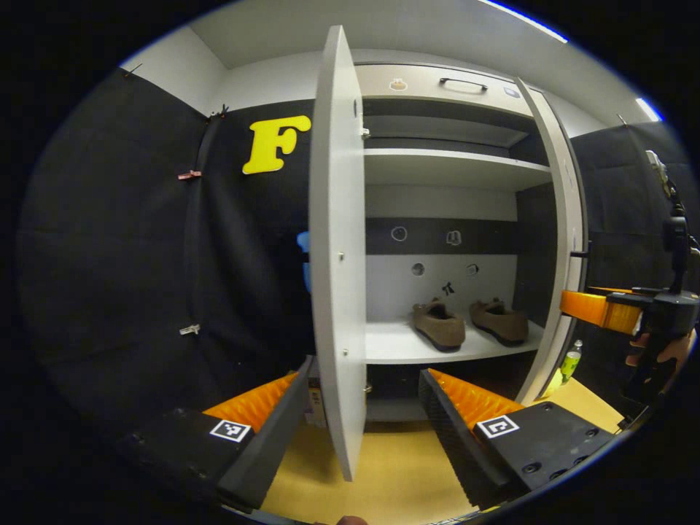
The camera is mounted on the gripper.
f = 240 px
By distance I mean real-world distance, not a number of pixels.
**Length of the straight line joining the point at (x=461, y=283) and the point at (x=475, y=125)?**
Roughly 54.8 cm.

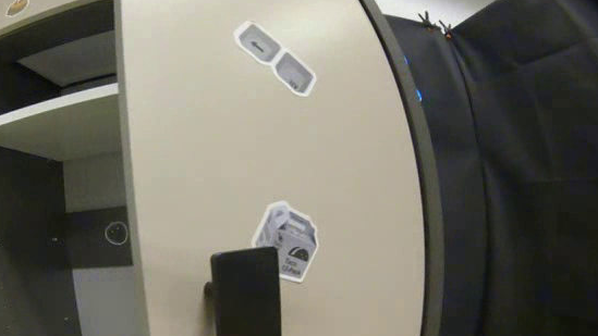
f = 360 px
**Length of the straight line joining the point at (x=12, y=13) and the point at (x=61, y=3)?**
Roughly 7.9 cm.

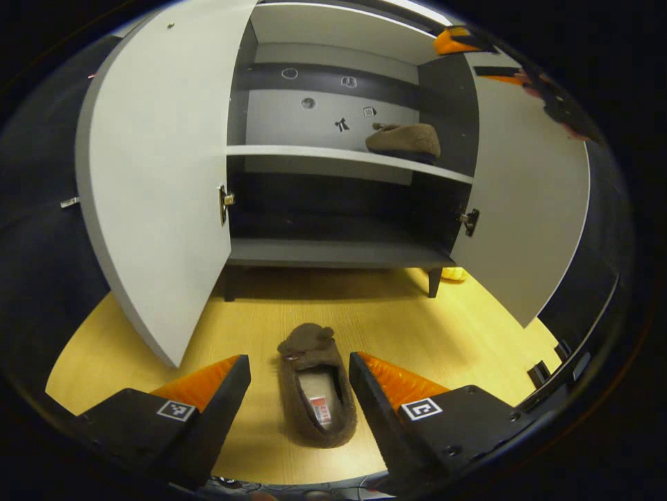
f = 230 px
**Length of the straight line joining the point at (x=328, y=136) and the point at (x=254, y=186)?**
Roughly 26.4 cm.

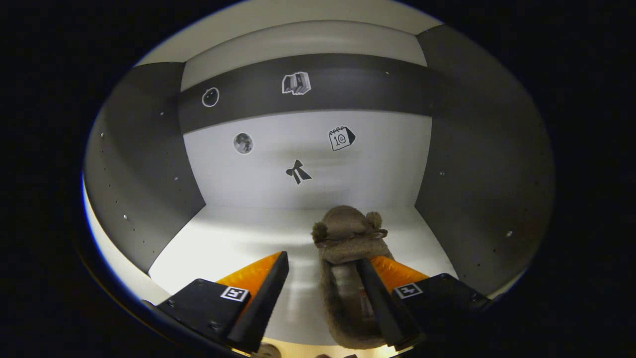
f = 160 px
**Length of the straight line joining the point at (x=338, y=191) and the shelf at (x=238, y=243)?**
Roughly 21.3 cm.

